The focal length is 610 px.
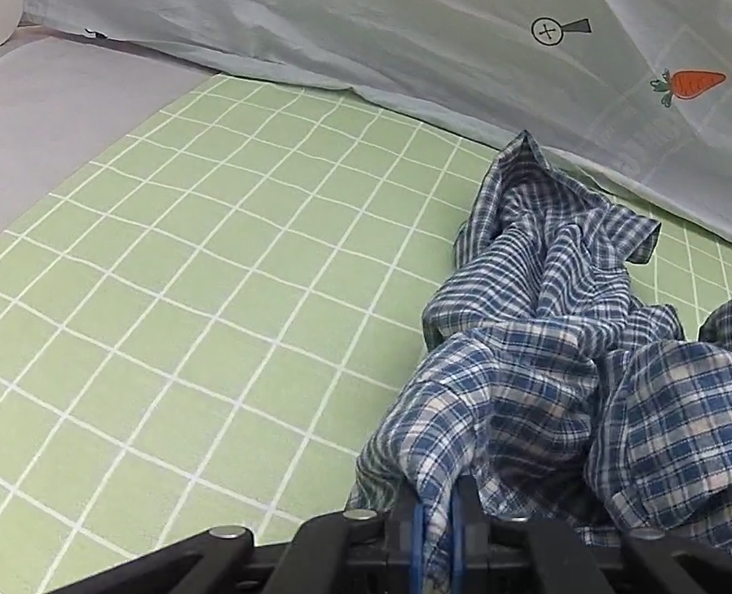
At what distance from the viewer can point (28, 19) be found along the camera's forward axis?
0.602m

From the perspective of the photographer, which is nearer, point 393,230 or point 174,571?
point 174,571

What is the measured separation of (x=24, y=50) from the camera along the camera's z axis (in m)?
0.563

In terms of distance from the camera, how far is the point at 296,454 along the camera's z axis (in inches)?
11.11

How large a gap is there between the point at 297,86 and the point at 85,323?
0.332 m

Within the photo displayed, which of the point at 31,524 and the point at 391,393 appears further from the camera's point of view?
the point at 391,393

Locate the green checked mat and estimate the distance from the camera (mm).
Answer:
(156,339), 317 mm

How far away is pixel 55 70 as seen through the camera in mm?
532

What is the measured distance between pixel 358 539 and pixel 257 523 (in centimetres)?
16.9

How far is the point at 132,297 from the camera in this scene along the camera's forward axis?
0.335m

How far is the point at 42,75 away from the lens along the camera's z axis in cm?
52.3

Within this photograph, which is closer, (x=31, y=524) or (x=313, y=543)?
(x=313, y=543)

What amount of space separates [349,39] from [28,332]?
385mm

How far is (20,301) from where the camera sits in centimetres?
31.7

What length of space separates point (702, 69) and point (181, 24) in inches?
19.77

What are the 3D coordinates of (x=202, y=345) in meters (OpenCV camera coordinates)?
(-0.088, 0.025, 0.319)

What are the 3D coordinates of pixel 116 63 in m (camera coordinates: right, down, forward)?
(-0.258, -0.240, 0.554)

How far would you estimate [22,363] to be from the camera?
288 mm
